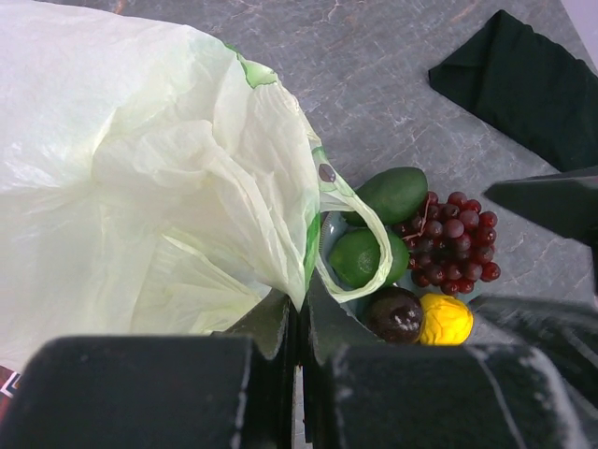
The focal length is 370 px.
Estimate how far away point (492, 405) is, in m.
0.030
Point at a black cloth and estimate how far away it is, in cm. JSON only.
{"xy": [511, 77], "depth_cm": 55.5}
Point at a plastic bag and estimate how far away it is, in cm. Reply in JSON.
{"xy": [169, 180], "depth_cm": 13.8}
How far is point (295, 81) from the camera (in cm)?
46.4
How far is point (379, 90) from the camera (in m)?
0.502
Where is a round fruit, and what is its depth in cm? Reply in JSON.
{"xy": [393, 315], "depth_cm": 36.4}
